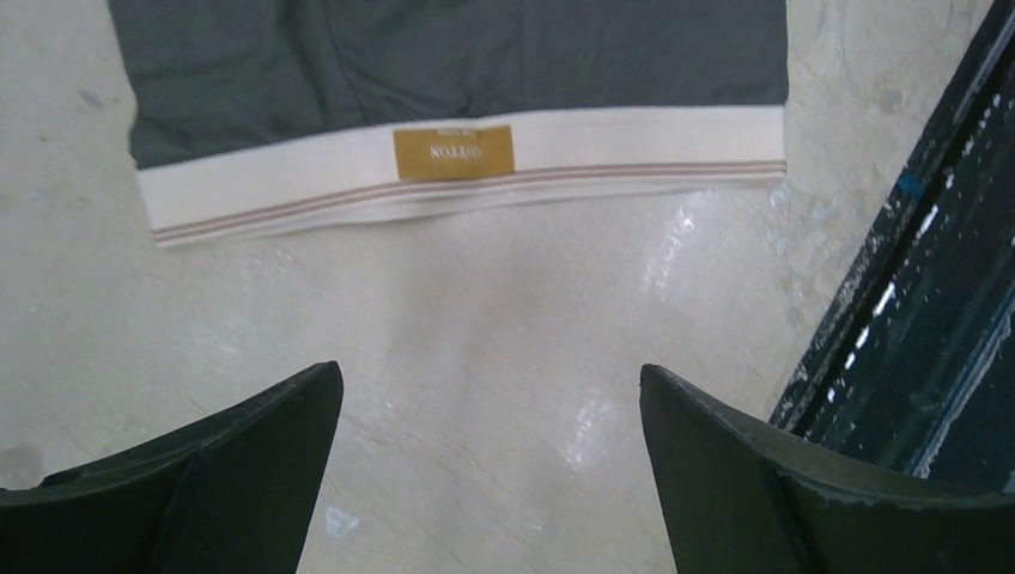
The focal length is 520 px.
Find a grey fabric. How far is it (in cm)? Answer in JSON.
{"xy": [255, 72], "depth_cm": 24.2}
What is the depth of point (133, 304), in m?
0.247
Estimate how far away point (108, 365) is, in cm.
24.8
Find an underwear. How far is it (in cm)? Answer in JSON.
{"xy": [336, 110], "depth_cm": 24.5}
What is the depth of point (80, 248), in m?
0.243
